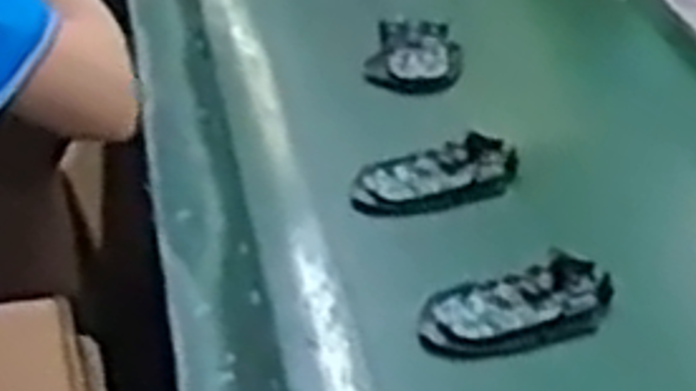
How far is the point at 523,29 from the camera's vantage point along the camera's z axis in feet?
5.05

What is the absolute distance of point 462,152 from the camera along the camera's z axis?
1.11 metres

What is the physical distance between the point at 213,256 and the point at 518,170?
0.719 feet

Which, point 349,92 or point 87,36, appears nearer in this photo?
point 87,36

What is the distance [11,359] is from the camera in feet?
2.86

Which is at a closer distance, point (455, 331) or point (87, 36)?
point (455, 331)

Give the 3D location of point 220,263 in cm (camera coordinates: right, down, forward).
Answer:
(-7.7, 4.1, 101.3)

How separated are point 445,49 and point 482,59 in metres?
0.19

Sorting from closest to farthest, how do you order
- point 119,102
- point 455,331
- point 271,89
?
1. point 455,331
2. point 119,102
3. point 271,89

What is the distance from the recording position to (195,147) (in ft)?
3.88

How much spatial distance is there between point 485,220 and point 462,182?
54mm

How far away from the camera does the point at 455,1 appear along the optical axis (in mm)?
1500

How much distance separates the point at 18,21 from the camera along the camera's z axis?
1.07 meters

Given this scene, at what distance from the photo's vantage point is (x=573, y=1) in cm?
159.0

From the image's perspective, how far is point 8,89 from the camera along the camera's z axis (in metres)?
1.02

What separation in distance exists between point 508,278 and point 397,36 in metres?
0.39

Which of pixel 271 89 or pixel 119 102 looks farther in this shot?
pixel 271 89

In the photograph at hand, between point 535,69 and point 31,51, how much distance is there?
1.961 feet

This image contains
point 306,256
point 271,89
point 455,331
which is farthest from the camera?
point 271,89

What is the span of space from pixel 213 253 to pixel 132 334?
9.2 centimetres

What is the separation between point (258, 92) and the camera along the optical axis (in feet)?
4.32

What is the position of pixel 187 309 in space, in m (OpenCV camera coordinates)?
(-0.091, 0.065, 0.960)

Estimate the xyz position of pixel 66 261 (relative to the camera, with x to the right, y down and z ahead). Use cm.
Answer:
(-24.3, 5.7, 146.1)
